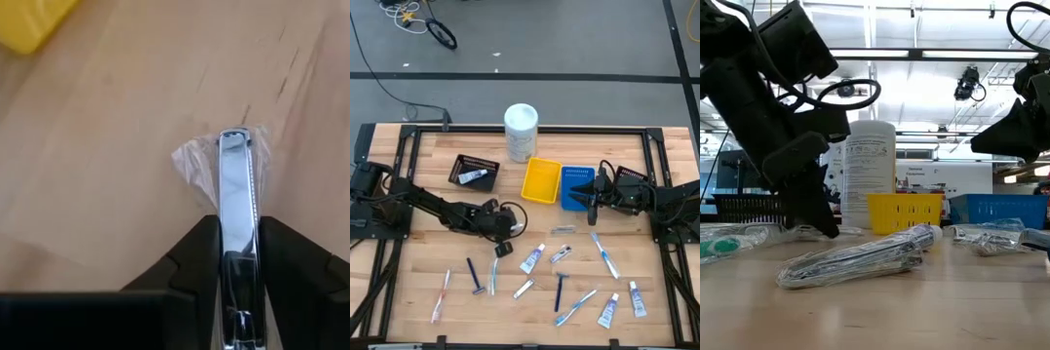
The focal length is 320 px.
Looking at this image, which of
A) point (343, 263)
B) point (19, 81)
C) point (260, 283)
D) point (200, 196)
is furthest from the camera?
point (19, 81)

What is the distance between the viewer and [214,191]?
0.379 ft

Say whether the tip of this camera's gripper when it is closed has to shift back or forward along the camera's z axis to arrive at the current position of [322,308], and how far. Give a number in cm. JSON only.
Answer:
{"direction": "back", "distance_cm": 5.2}

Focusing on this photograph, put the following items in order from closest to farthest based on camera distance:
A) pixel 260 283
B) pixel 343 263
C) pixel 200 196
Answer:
pixel 343 263 → pixel 260 283 → pixel 200 196

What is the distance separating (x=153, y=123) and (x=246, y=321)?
8.0 cm

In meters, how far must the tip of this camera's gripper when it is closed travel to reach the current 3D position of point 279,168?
0.030

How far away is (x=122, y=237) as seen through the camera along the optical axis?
4.62 inches

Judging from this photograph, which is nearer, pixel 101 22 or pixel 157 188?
pixel 157 188

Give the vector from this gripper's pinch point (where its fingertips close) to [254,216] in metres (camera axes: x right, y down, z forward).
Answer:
(0.003, -0.006, -0.006)

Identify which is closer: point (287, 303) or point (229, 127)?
point (287, 303)

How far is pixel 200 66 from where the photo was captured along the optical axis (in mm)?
134

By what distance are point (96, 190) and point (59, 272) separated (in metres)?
0.032

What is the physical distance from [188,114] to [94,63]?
0.047 meters

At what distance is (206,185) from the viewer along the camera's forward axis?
0.118 meters

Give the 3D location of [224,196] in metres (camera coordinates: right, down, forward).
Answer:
(0.017, 0.007, 0.106)

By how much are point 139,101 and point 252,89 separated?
0.154 ft

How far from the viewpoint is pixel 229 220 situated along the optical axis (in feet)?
0.334

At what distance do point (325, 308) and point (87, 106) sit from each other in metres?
0.114

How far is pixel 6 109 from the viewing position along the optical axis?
5.42 inches

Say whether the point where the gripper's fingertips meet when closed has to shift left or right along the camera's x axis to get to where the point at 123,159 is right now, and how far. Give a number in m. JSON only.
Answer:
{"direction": "left", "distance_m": 0.042}

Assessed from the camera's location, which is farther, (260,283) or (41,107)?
(41,107)

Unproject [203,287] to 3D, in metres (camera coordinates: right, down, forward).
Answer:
(0.006, 0.025, 0.068)

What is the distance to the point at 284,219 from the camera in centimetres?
11.2

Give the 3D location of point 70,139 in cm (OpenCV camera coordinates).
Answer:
(-4.1, -1.4, 13.1)

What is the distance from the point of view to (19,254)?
0.394 ft

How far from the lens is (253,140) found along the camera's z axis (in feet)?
0.399
